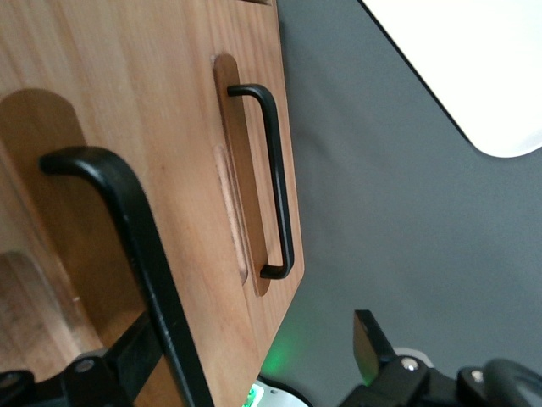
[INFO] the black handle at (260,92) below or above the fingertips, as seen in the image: Above
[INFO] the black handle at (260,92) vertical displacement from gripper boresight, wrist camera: Up by 12 cm
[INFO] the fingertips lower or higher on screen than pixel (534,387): Higher
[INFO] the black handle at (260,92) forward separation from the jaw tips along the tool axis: 9 cm
